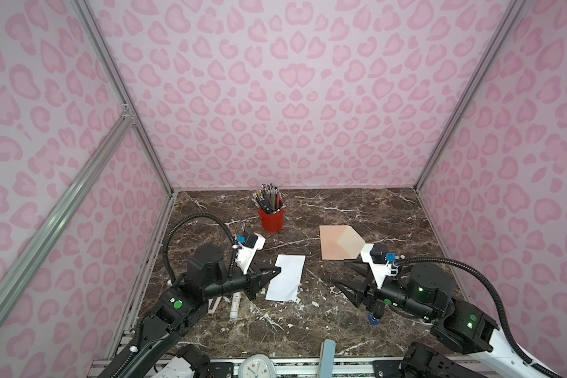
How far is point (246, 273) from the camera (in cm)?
58.4
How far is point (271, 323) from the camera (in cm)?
84.6
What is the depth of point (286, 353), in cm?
79.1
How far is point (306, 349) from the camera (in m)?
0.80
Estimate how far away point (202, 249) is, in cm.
53.0
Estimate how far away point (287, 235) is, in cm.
106.7
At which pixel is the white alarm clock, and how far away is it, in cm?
(257, 373), 72.8 cm
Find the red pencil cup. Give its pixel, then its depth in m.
(271, 225), 1.079 m
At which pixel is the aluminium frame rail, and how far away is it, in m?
(292, 377), 0.759 m
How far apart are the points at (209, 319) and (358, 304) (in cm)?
51.9
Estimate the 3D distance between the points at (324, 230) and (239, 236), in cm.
58.0
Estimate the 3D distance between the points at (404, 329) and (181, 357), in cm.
66.8
